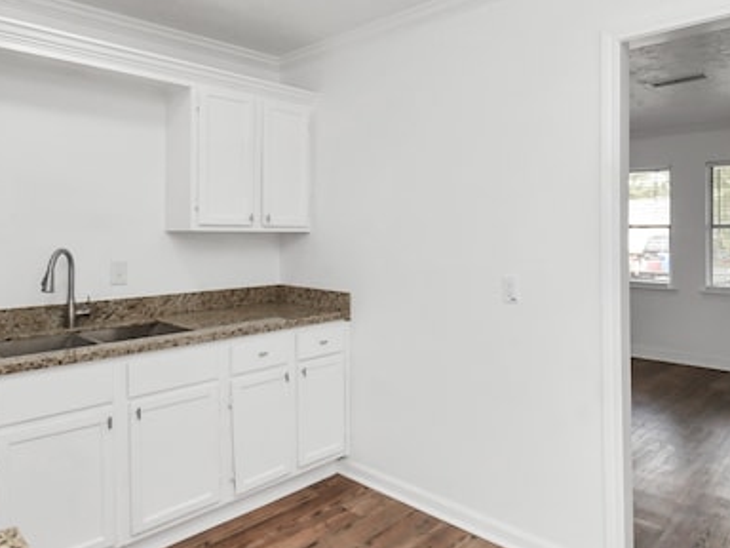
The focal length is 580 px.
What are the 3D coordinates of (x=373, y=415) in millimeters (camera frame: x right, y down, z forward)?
(45, 785, 3361)

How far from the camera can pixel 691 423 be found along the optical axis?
4479 mm

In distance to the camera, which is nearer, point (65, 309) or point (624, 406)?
point (624, 406)

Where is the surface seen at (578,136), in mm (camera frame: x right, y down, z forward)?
(897, -582, 2425)

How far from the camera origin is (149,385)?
2.55 m

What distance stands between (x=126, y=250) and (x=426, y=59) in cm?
188

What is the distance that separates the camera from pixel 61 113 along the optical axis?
9.21ft

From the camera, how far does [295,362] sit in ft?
10.4

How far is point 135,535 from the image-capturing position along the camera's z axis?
256 cm

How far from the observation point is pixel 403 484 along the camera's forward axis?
10.5 feet

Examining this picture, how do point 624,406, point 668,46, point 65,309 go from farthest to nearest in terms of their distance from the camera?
1. point 668,46
2. point 65,309
3. point 624,406

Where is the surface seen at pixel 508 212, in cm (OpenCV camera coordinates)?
(66, -29, 268)

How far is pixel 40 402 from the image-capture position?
7.35 ft

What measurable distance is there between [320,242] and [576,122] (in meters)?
1.70

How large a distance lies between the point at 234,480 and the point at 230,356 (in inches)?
23.4

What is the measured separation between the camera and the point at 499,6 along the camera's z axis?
2.63 meters

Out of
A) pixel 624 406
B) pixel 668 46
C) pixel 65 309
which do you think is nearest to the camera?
pixel 624 406

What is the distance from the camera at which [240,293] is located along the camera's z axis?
3.64 meters

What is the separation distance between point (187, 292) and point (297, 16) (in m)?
1.66

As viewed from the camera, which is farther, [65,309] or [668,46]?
[668,46]

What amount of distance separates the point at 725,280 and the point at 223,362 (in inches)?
219

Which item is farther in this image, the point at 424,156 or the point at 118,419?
the point at 424,156

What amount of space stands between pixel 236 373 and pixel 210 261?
0.88 m
